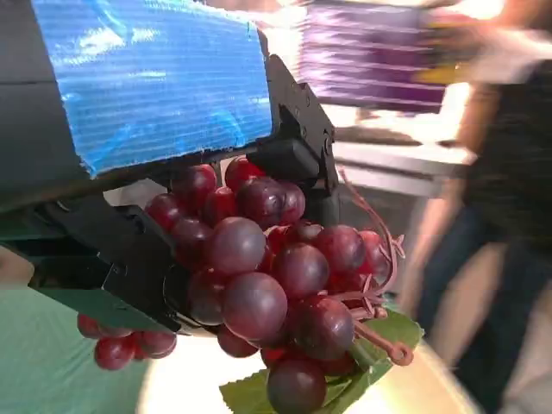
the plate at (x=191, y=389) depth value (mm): 282
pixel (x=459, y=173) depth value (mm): 1222
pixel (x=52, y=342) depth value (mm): 323
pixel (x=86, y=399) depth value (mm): 274
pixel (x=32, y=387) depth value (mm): 279
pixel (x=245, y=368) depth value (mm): 314
